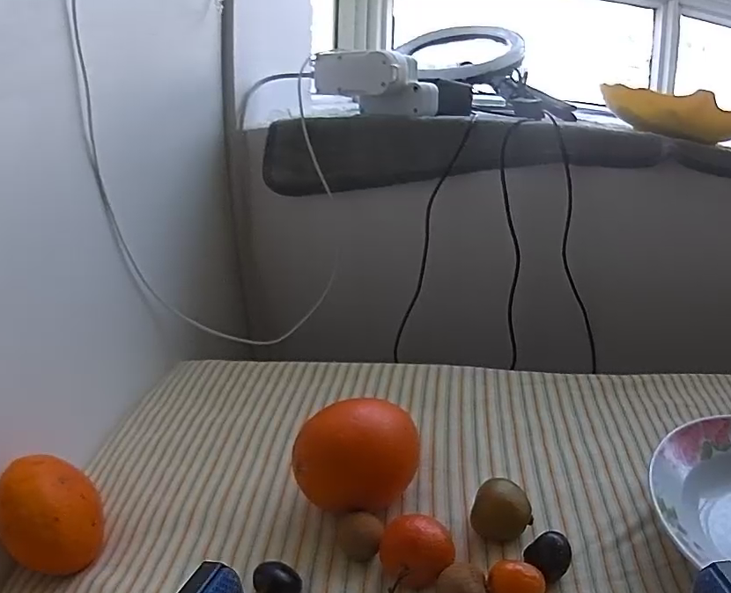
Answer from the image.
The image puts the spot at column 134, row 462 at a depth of 0.35 m.
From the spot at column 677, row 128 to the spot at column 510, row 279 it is 0.26 m.
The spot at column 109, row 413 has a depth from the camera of 0.39 m.
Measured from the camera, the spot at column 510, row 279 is 0.56 m away.
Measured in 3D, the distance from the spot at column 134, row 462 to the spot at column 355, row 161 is 0.36 m.
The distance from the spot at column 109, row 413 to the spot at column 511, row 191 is 0.42 m.
